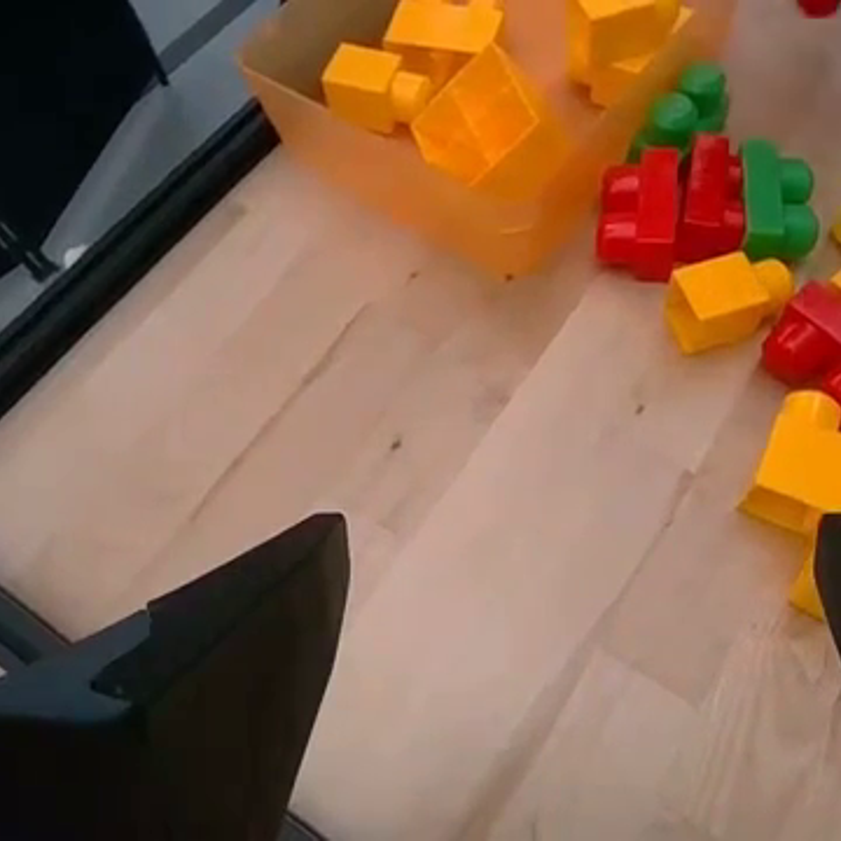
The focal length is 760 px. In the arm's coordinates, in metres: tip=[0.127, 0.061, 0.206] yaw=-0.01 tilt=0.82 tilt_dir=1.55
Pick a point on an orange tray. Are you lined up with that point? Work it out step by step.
Orange tray: at (342, 129)
Spot straight below the gripper: (529, 717)
Gap right in the picture ≈ -0.090 m
Gap up in the picture ≈ 0.259 m
Picture right, in the arm's axes = (cos(yaw), sin(yaw)) = (cos(-0.01), sin(-0.01)) = (1.000, -0.010)
Picture up, in the arm's axes = (-sin(yaw), cos(yaw)) = (0.010, 1.000)
Move = gap right * picture right + gap up * picture up = -0.090 * (1.000, -0.010) + 0.259 * (0.010, 1.000) = (-0.087, 0.260) m
Goal = tip + move = (0.127, 0.061) + (-0.087, 0.260) = (0.040, 0.321) m
Length of the move = sqrt((-0.087)^2 + 0.260^2) = 0.274 m
Lined up (within 0.02 m)? 0.274 >= 0.02, so no
